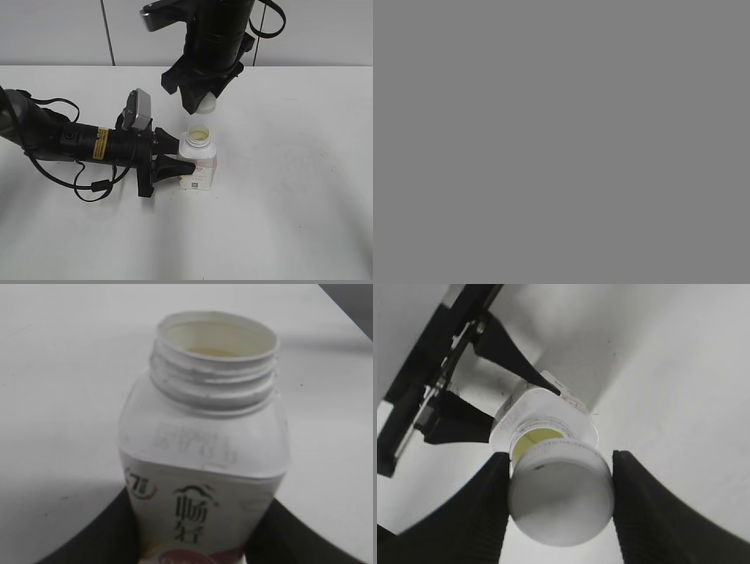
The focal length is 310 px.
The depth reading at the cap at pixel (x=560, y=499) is 10.8 centimetres.
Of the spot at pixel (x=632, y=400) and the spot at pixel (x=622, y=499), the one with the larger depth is the spot at pixel (x=632, y=400).
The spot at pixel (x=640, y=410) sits 28.1 centimetres from the camera.
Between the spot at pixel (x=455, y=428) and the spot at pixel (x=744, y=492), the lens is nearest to the spot at pixel (x=455, y=428).
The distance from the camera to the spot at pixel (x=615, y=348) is 26.7 centimetres.
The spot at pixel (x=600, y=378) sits 27.3 centimetres from the camera.
